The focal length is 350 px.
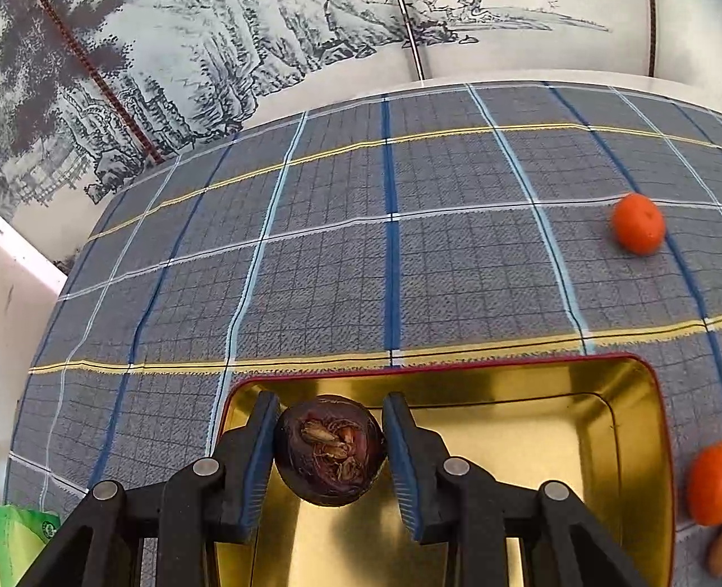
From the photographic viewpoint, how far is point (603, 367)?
0.353 ft

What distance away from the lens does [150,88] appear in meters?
0.42

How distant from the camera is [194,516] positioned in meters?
0.05

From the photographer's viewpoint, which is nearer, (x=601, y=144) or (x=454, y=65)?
(x=601, y=144)

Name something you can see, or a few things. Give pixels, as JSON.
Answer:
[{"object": "gold-lined tin", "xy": [636, 438]}, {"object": "dark brown water chestnut", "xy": [329, 449]}]

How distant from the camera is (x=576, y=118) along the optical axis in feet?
0.89

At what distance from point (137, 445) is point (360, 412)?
0.593ft

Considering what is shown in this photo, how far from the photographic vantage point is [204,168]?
389mm

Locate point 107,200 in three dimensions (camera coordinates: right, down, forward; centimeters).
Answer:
(-52.8, -20.9, 56.7)

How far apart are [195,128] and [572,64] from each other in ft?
2.24

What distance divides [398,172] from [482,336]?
0.16 meters

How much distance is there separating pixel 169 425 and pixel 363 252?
17.2cm

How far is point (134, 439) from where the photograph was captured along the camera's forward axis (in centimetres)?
18.5

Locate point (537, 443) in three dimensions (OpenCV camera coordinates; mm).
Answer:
(83, 67, 134)

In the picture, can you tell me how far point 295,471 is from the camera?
9.4cm

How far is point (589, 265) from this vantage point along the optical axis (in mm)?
179

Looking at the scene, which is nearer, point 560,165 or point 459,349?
point 459,349

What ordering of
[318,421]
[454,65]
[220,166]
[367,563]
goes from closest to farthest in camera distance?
1. [318,421]
2. [367,563]
3. [220,166]
4. [454,65]
